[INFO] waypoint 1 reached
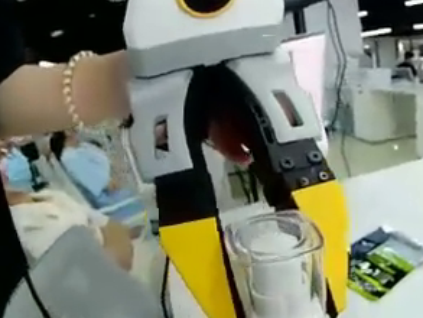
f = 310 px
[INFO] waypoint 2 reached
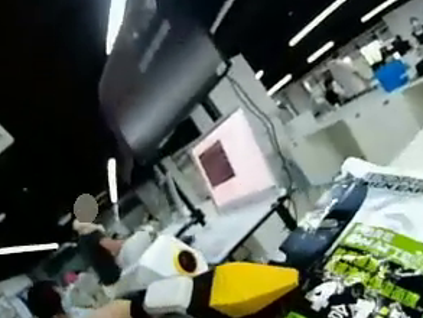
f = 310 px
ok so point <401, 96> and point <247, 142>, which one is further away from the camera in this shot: Point <401, 96>
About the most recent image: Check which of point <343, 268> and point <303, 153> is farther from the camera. Point <303, 153>
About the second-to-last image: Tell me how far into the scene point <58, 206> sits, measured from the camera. 30.5 inches
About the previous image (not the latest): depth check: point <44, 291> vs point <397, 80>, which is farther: Point <397, 80>
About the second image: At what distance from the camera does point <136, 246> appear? 10.8 inches
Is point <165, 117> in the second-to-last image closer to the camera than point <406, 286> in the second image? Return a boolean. False
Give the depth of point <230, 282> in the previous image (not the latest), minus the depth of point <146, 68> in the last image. -28.0 inches
